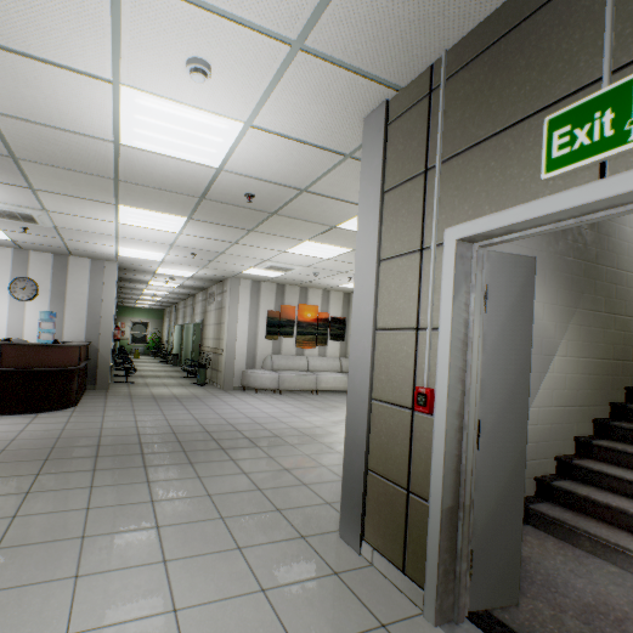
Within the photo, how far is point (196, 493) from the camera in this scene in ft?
11.6

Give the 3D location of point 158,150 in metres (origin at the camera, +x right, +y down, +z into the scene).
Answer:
(-1.56, -1.63, 3.87)

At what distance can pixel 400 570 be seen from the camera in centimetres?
235

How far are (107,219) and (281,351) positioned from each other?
6.70m

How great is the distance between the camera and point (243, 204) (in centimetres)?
527

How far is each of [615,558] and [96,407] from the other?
7.86 meters

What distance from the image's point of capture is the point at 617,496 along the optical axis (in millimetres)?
3299

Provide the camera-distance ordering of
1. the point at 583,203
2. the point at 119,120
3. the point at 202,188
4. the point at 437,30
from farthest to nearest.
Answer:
1. the point at 202,188
2. the point at 119,120
3. the point at 437,30
4. the point at 583,203

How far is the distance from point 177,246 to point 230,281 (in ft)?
11.4

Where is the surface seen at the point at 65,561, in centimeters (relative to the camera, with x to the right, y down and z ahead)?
(-160, 156, 234)

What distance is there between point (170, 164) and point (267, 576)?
393 centimetres

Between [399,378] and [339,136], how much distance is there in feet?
7.21

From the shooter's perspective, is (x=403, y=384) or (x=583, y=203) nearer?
(x=583, y=203)

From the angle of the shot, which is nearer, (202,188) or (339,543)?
(339,543)

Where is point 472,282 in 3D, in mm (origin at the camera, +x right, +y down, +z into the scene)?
(865, -184, 2215)

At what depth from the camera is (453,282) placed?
7.09 ft

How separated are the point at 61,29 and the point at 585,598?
4761mm

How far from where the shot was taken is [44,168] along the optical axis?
14.5 feet

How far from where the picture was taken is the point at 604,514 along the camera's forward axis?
318cm

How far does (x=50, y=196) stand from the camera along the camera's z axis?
5.34 metres

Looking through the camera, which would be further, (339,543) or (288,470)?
(288,470)

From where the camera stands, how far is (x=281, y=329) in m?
11.9

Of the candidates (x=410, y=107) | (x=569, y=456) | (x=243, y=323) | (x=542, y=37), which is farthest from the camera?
(x=243, y=323)
